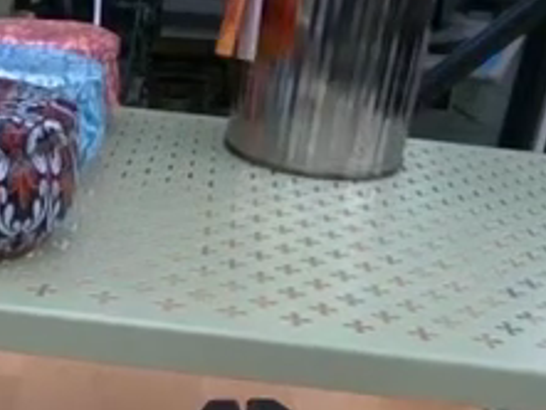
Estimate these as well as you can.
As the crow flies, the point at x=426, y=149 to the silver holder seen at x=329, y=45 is nine centimetres.
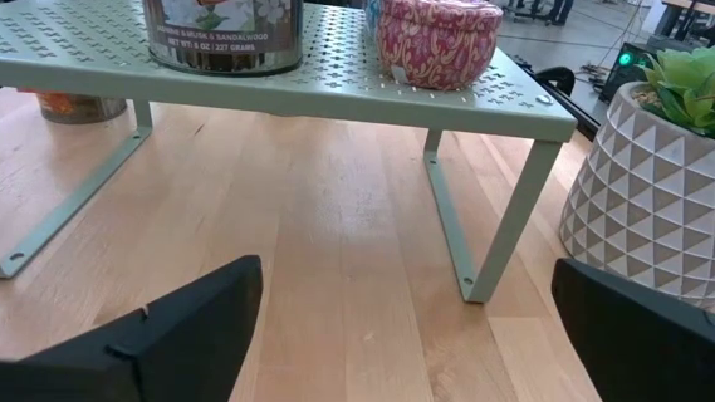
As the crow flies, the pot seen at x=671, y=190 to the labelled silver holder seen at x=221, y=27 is twenty-seven centimetres.
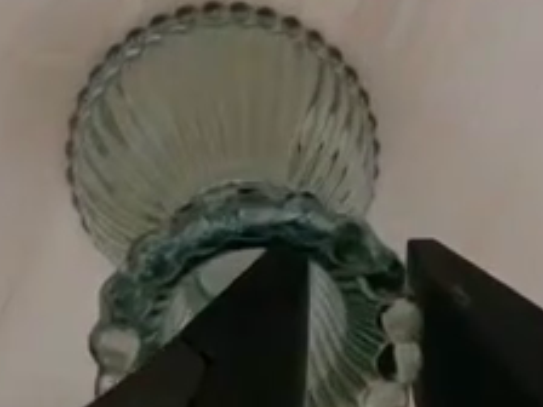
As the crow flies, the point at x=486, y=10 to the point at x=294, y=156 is five centimetres.
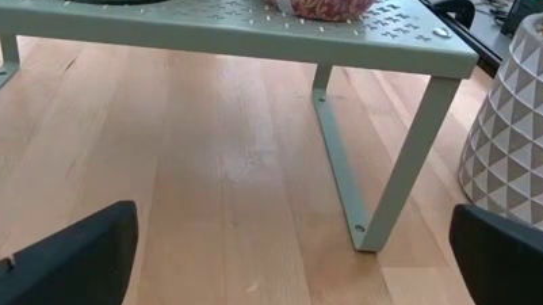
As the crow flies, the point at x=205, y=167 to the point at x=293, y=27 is fifteen centimetres.
